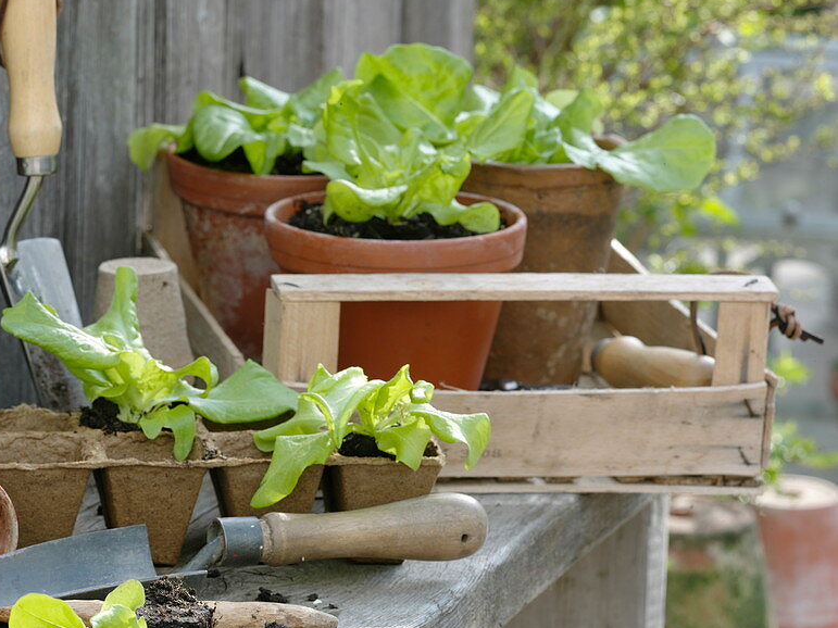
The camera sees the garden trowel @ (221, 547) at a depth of 1.21m.
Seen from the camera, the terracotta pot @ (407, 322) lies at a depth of 1.37m.
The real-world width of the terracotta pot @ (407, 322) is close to 0.15m.
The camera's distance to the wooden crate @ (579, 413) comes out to 1.36m.
